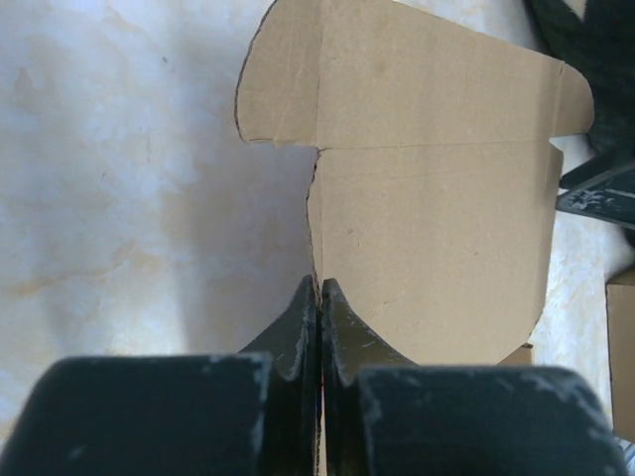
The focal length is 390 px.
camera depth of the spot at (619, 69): 39.2 centimeters
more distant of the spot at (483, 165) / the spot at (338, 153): The spot at (483, 165)
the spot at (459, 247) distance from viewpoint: 24.6 centimeters
